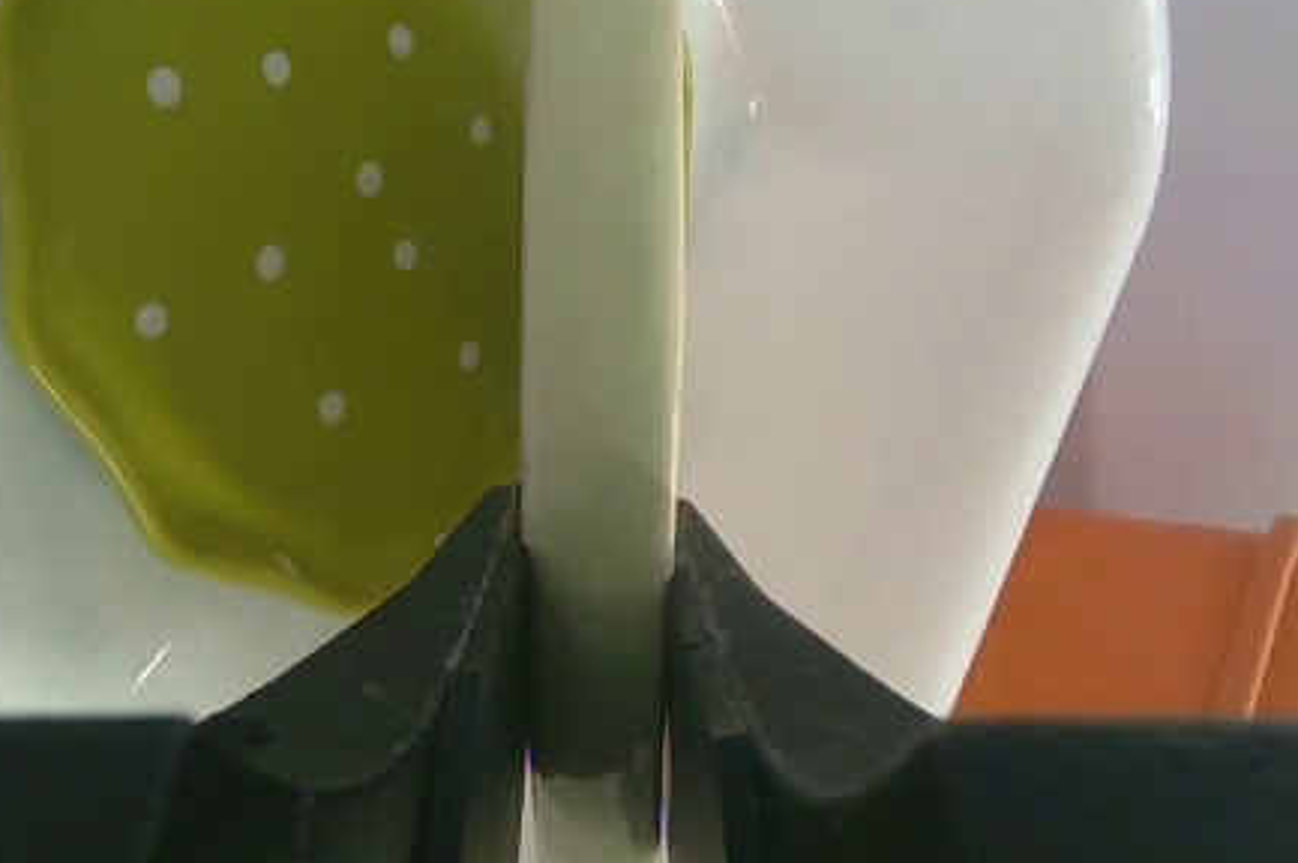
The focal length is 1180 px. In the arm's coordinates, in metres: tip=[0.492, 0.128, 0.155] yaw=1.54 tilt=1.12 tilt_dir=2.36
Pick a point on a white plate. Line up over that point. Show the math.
White plate: pixel (604, 73)
Spot straight below the gripper: (115, 422)
Gap right in the image ≈ -0.021 m, after correcting for the viewing angle (in raw pixels, the point is right of the landing spot)
Gap up in the image ≈ 0.052 m
Image right, in the arm's axes = (cos(yaw), sin(yaw)) = (cos(1.54), sin(1.54)) = (0.031, 1.000)
Image up, in the arm's axes = (-sin(yaw), cos(yaw)) = (-1.000, 0.031)
Move = gap right × image right + gap up × image up = -0.021 × (0.031, 1.000) + 0.052 × (-1.000, 0.031) = (-0.053, -0.019) m
New position = tip + move = (0.492, 0.128) + (-0.053, -0.019) = (0.439, 0.109) m
Length of the move = √((-0.053)² + (-0.019)²) = 0.056 m
Lined up before the move (within 0.02 m)? 0.056 ≥ 0.02, so no
